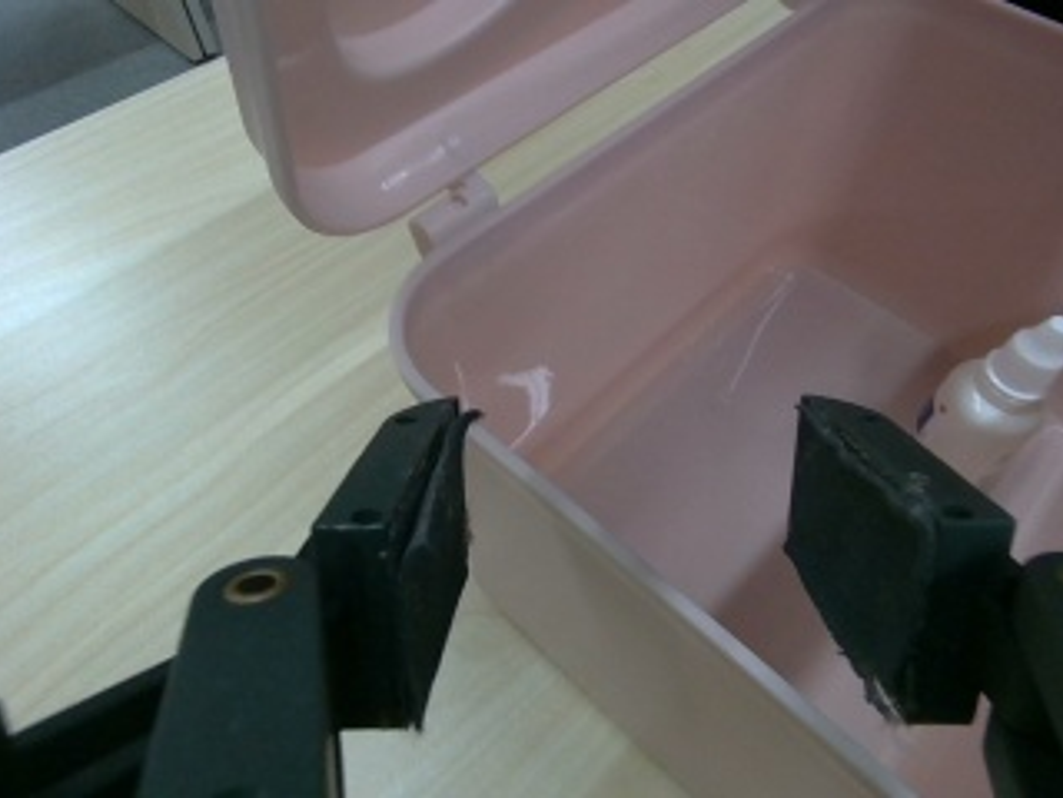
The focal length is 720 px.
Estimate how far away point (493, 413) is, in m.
0.20
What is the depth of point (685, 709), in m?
0.14
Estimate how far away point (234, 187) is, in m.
0.35
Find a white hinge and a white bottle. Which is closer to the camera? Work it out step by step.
White hinge: at (470, 201), depth ≈ 15.7 cm
White bottle: at (981, 417), depth ≈ 22.3 cm
Depths: 15.7 < 22.3
Closer to the camera: white hinge
